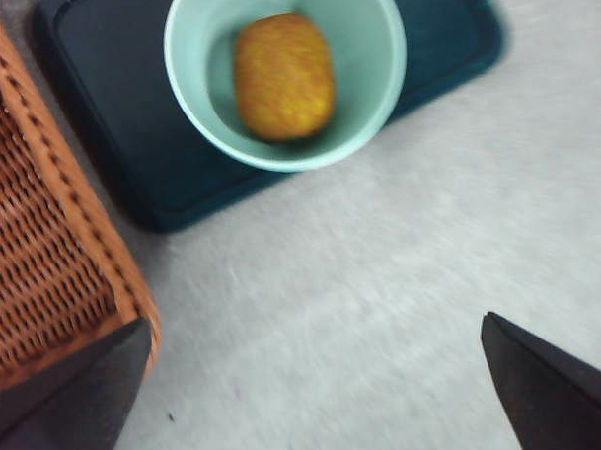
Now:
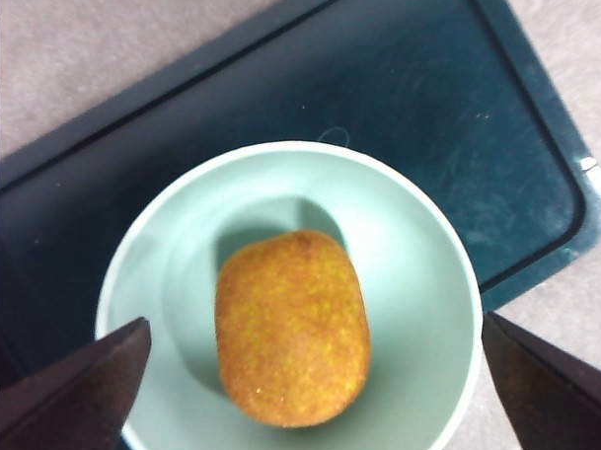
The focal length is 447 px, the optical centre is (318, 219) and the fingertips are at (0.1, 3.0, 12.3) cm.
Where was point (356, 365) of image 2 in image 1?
[325, 93]
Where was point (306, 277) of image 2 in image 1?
[294, 30]
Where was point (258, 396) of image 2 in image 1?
[260, 100]
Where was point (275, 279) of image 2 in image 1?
[274, 31]
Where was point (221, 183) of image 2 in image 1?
out of view
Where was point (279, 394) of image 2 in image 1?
[275, 99]
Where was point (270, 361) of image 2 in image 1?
[269, 77]
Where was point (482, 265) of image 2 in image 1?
[417, 73]
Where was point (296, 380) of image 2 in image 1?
[286, 91]
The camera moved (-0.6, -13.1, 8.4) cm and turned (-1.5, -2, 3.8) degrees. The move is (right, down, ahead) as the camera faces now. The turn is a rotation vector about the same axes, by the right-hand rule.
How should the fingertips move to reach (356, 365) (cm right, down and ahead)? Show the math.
In image 1: (325, 93)
Lens distortion: small
Corrected for the turn = (325, 93) rotated by (1.5, 2, -3.8) degrees = (332, 79)
Parallax in y = 79 − 365 = -286 px
Pixels from centre = 79 − 219 = -140 px
Depth = (focal length × move down − pixels from centre × move ahead) / parallax = (447 × (-13.1) − (-140) × 8.4) / (-286) = (-5855.7 − (-1176)) / (-286) = -4679.7 / (-286) = 16.4 cm
Right of the camera = (x − centre x) × depth / focal length = (356 − 318) × 16.4 / 447 = 1.4 cm
Down from the camera = (y − centre y) × depth / focal length = (365 − 219) × 16.4 / 447 = 5.4 cm
Offset = (right, down, depth) − fingertips = (1.4, 5.4, 16.4) − (0.1, 3.0, 12.3) = (1.3, 2.4, 4.1) cm
Is that point where the fingertips would close? no
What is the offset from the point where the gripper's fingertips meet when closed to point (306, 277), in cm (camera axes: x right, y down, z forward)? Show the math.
In image 1: (294, 30)
Lens distortion: small
Corrected for the turn = (294, 30) rotated by (1.5, 2, -3.8) degrees = (296, 18)
Parallax in y = 18 − 277 = -259 px
Pixels from centre = 18 − 219 = -201 px
Depth = (focal length × move down − pixels from centre × move ahead) / parallax = (447 × (-13.1) − (-201) × 8.4) / (-259) = (-5855.7 − (-1688.4)) / (-259) = -4167.3 / (-259) = 16.1 cm
Right of the camera = (x − centre x) × depth / focal length = (306 − 318) × 16.1 / 447 = -0.4 cm
Down from the camera = (y − centre y) × depth / focal length = (277 − 219) × 16.1 / 447 = 2.1 cm
Offset = (right, down, depth) − fingertips = (-0.4, 2.1, 16.1) − (0.1, 3.0, 12.3) = (-0.5, -0.9, 3.8) cm
Is that point where the fingertips would close? no
